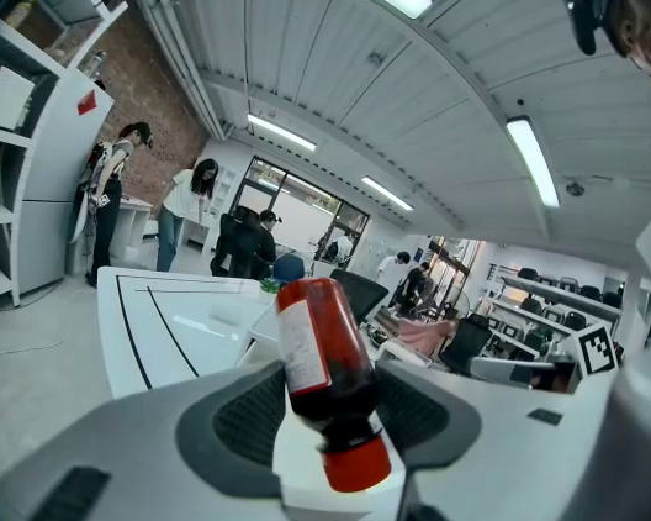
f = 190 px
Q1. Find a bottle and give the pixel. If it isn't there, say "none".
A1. (317,347)

